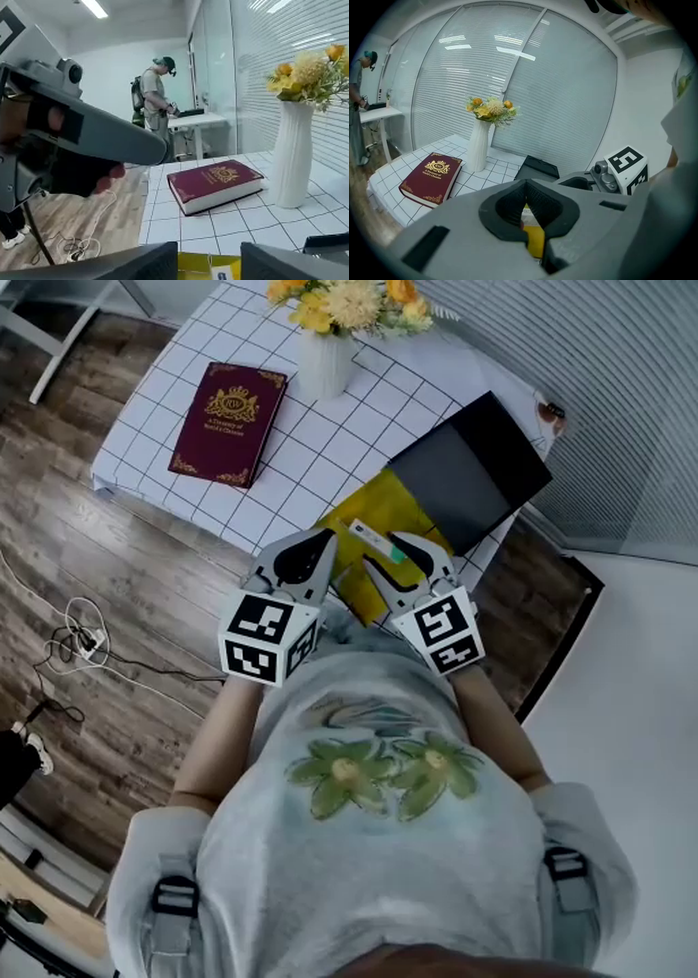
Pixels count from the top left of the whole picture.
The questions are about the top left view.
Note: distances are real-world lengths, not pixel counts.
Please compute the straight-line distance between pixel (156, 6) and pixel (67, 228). Straight line: 499 cm.
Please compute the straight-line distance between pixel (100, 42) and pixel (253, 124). Straight line: 467 cm.
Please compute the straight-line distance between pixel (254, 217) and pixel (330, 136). Straight line: 44 cm.
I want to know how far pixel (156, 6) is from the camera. Looks like 396 cm.
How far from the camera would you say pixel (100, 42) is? I'd say 421 cm.
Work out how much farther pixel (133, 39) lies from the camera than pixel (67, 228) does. by 269 cm
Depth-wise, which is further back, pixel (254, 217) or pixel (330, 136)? I think pixel (330, 136).
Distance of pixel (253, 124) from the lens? That's 115 cm.
